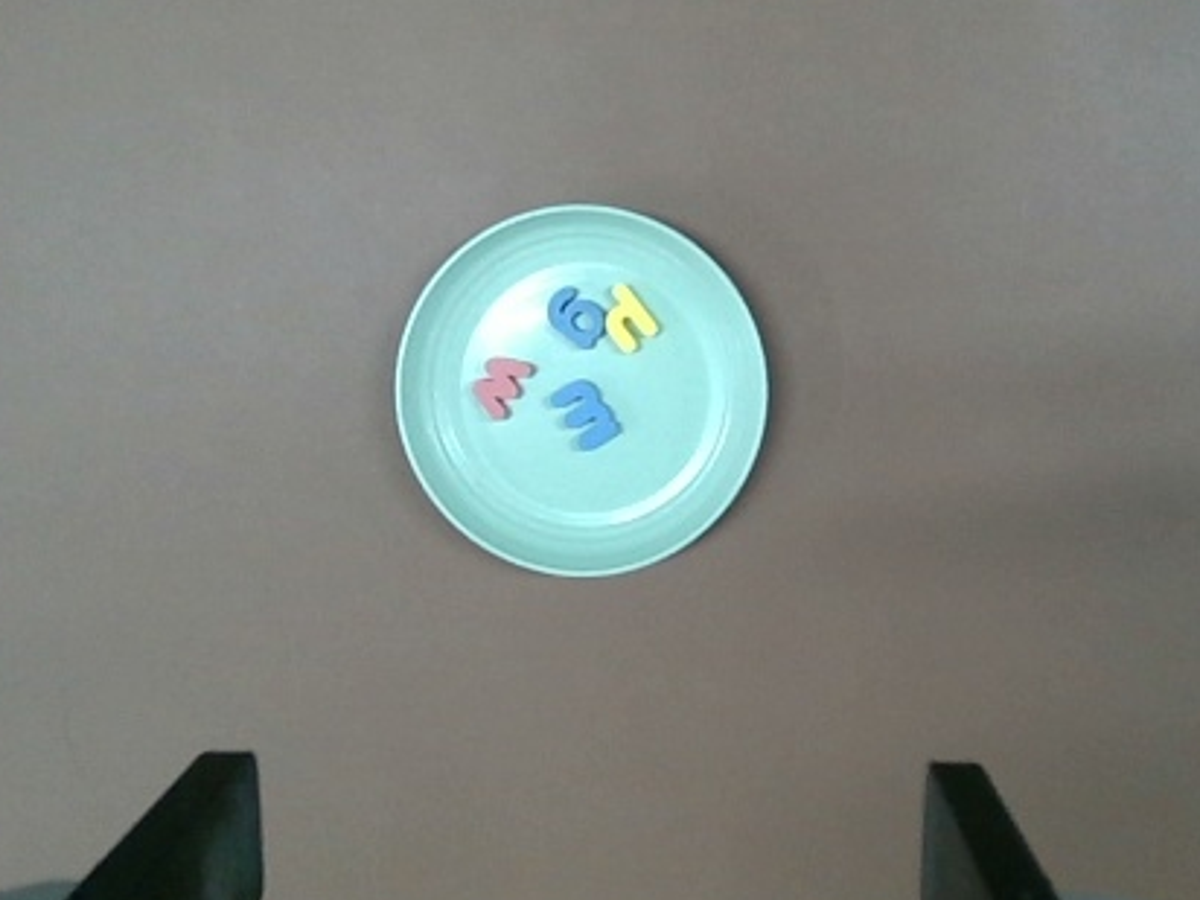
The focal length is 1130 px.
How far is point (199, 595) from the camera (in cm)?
64.6
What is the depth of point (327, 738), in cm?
65.1
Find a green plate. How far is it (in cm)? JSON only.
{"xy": [586, 452], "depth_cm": 62.6}
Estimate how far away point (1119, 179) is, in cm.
61.4
